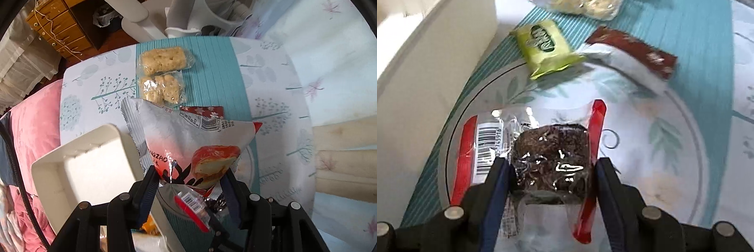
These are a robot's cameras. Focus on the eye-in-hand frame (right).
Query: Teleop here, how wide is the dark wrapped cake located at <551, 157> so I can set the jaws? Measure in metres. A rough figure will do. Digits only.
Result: 0.04
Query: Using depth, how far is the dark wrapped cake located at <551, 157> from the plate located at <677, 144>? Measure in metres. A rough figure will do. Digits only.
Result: 0.12
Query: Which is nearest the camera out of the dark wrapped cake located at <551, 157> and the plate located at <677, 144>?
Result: dark wrapped cake
